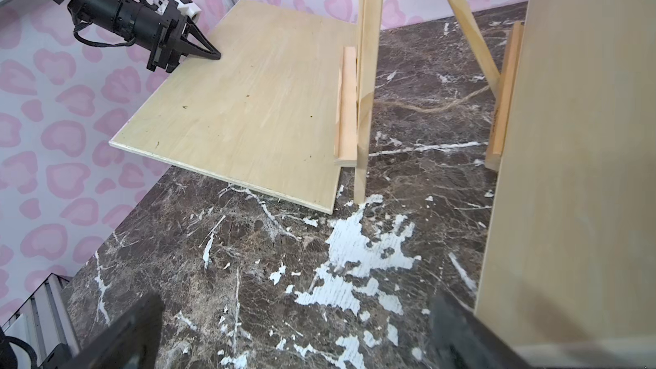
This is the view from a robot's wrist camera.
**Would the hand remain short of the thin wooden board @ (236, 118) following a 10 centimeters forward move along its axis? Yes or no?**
yes

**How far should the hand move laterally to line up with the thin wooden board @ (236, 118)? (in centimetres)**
With respect to the gripper tips, the lateral displacement of the thin wooden board @ (236, 118) is 9 centimeters to the left.

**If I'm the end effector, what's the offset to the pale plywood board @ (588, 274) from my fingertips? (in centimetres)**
Your fingertips get to the pale plywood board @ (588, 274) if you move the hand 10 centimeters to the right, 1 centimeter up and 1 centimeter forward.

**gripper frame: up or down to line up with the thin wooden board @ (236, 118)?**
For pointing at the thin wooden board @ (236, 118), the required vertical shift in the gripper frame is down.

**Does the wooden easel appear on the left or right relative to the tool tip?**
The wooden easel is positioned to the gripper's right.

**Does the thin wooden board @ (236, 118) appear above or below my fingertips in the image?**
In the image, the thin wooden board @ (236, 118) is above the fingertips.

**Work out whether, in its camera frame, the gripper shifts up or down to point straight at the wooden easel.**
To point straight at the wooden easel, the robot's hand shifts in its camera picture up.

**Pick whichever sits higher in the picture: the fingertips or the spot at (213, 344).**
In the picture, the fingertips appear higher than the spot at (213, 344).

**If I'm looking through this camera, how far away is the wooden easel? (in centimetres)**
The distance between the camera and the wooden easel comes out to 23 centimeters.

